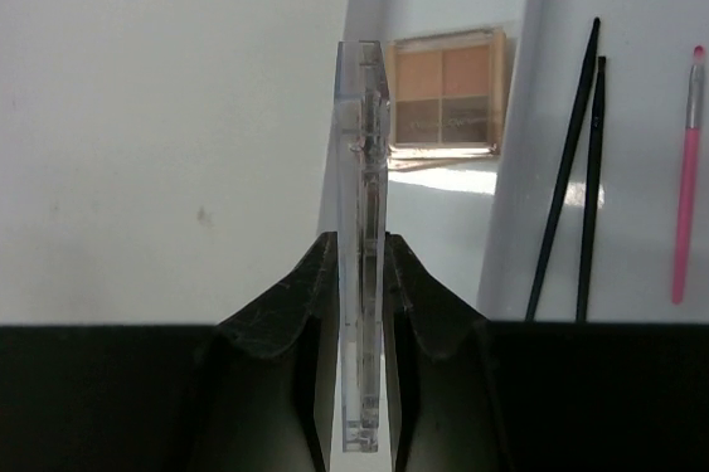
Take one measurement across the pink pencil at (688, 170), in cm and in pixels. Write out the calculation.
True size ≈ 12.0 cm
Edges: (676, 304), (700, 45)
Size in the image = √((700 - 676)² + (304 - 45)²) = 260 px
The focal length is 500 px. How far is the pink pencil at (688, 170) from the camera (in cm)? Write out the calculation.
Depth = focal length · true size / size in the image = 500 · 12.0 / 260 = 23.1 cm
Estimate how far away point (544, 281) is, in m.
0.256
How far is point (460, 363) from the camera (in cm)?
4.1
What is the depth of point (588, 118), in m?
0.249
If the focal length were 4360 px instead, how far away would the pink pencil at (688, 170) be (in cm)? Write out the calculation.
Depth = focal length · true size / size in the image = 4360 · 12.0 / 260 = 201.2 cm
